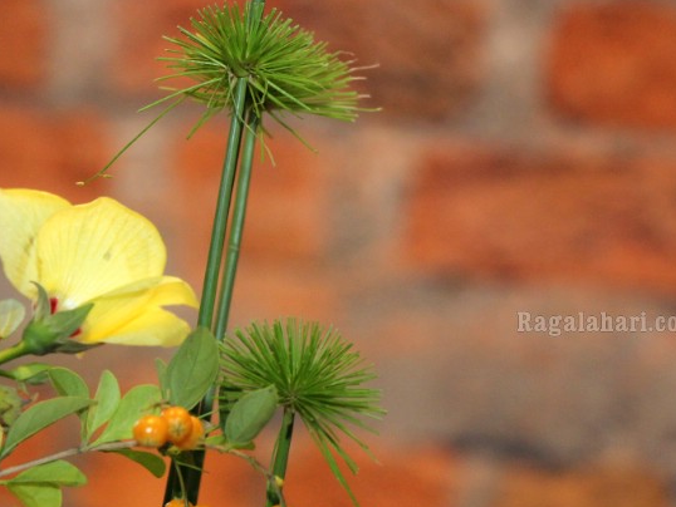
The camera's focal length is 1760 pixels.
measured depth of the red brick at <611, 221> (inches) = 38.6
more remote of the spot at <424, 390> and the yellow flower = spot at <424, 390>
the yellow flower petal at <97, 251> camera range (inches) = 20.5
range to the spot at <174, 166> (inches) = 39.5
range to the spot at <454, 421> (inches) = 39.2
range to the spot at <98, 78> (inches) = 39.8
